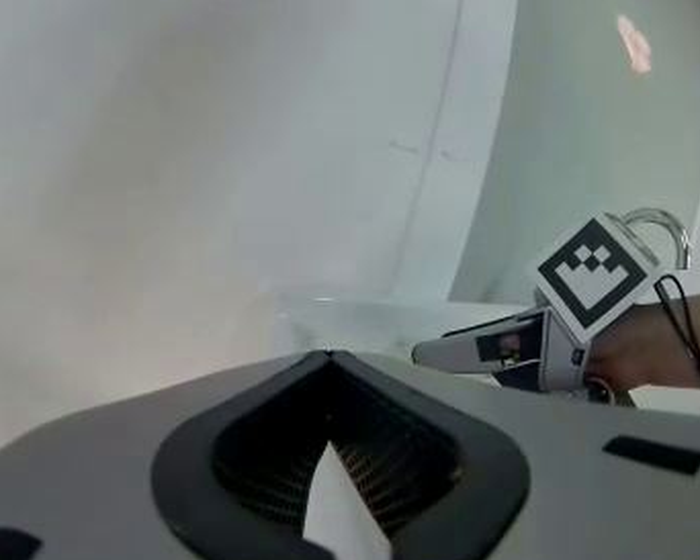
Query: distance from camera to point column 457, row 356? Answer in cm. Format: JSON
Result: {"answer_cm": 26}
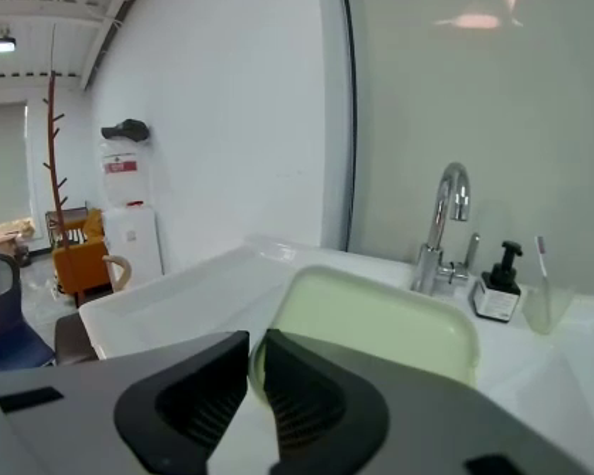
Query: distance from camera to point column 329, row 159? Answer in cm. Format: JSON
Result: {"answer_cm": 52}
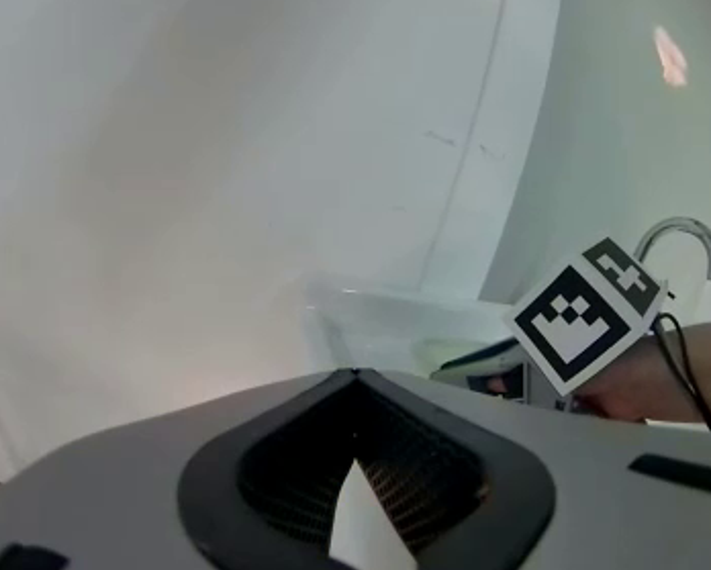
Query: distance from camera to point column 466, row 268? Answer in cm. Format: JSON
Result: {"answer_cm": 40}
